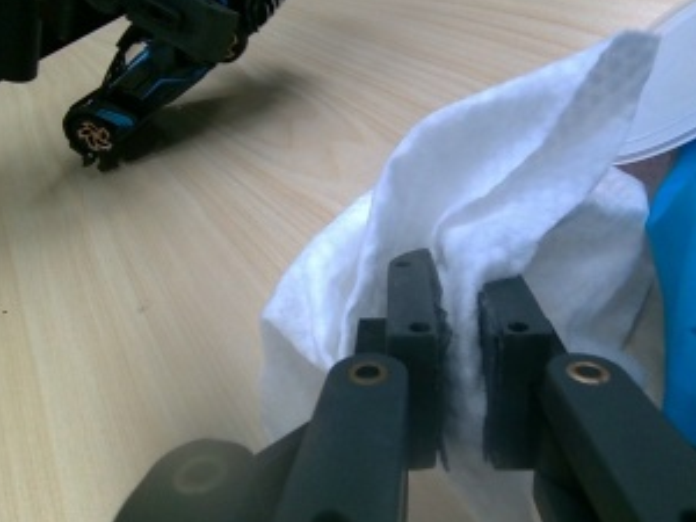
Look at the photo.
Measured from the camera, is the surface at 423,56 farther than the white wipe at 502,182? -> Yes.
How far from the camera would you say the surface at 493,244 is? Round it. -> Around 4 inches.
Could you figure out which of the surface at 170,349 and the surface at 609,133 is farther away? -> The surface at 170,349.
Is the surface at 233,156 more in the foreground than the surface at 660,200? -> No.
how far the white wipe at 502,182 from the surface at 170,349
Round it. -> Around 5 inches.
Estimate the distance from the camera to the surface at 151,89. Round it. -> Around 10 inches.
